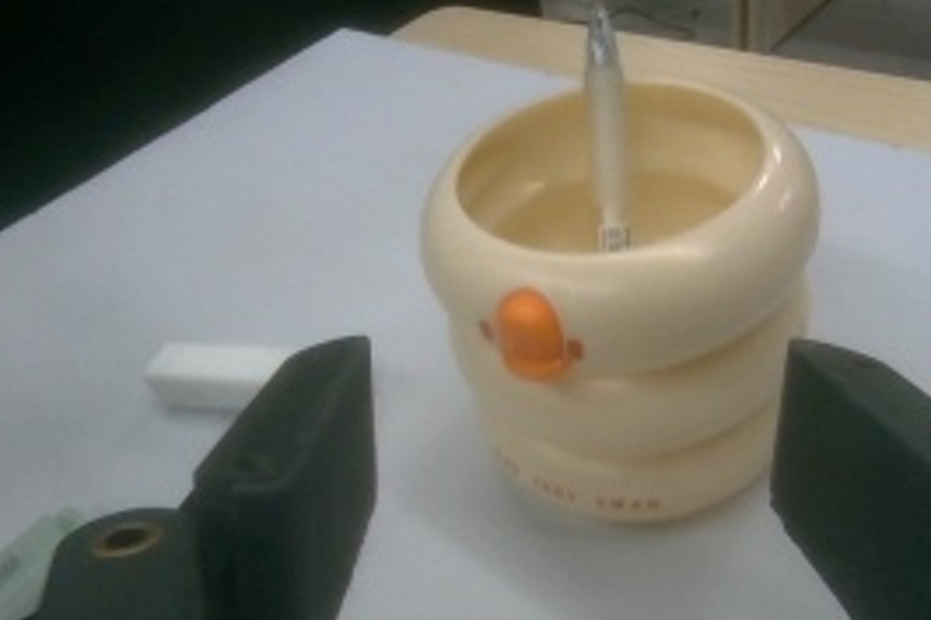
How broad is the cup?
roughly 0.101 m
